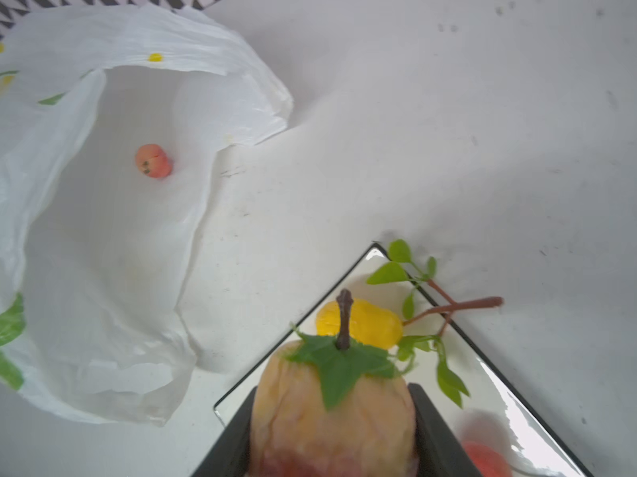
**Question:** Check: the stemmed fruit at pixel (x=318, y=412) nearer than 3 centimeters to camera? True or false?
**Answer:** false

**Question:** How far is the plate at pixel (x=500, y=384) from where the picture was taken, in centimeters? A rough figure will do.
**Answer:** Somewhere near 19 centimeters.

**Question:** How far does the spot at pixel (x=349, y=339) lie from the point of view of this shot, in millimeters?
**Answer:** It's 92 millimeters away.

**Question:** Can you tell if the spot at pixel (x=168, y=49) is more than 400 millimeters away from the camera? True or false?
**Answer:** false

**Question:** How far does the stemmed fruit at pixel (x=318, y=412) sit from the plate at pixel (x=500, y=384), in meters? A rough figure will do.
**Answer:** About 0.19 meters, straight-line.

